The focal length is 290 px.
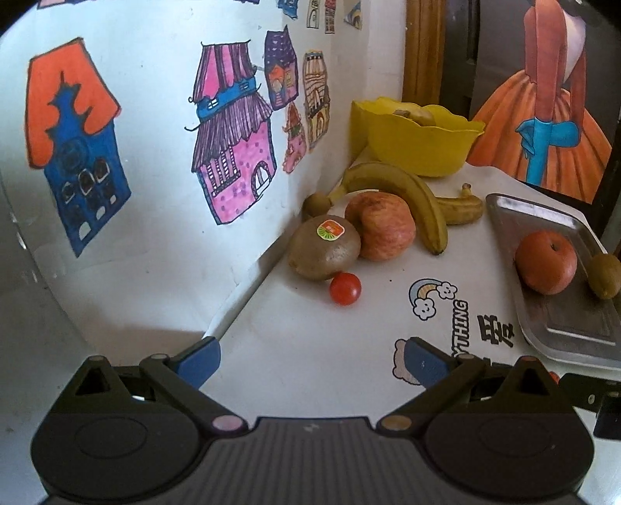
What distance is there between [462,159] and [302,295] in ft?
1.155

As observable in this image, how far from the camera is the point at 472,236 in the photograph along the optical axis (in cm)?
30.7

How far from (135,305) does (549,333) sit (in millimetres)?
316

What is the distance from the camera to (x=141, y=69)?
3.30 inches

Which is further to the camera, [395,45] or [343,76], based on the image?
[395,45]

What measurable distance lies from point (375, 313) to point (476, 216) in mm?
210

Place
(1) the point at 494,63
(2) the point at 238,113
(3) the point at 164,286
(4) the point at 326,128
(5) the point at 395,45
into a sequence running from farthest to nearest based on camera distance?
(1) the point at 494,63 > (5) the point at 395,45 > (4) the point at 326,128 > (2) the point at 238,113 > (3) the point at 164,286

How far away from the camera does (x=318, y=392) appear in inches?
6.79

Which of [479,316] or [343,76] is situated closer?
[479,316]

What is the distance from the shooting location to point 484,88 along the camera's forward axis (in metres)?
0.558

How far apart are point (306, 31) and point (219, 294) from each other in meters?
0.239

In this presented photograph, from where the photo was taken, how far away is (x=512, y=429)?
0.154ft

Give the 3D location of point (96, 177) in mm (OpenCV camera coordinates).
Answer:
(-85, -36, 86)

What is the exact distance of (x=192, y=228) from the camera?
14.6 cm

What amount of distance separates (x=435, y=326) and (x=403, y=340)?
0.031 metres

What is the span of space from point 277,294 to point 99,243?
156 mm

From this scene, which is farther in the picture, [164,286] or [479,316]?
[479,316]

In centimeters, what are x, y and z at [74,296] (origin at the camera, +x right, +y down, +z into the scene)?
(-9.5, 1.1, 8.6)

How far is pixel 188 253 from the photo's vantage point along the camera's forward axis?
14.5 centimetres

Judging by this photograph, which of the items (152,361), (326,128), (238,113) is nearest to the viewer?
(152,361)

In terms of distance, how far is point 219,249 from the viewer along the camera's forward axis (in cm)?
17.0

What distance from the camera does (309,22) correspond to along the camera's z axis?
0.196m

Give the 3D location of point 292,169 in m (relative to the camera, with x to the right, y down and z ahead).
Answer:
(-0.016, -0.084, 0.234)
